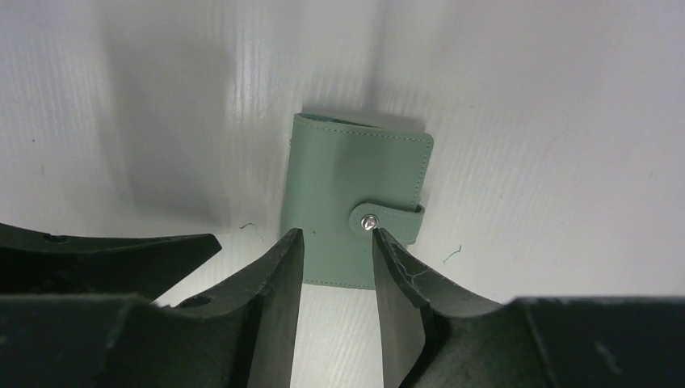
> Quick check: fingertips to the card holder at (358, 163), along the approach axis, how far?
51 millimetres from the fingertips.
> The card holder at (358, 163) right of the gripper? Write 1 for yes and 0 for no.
1
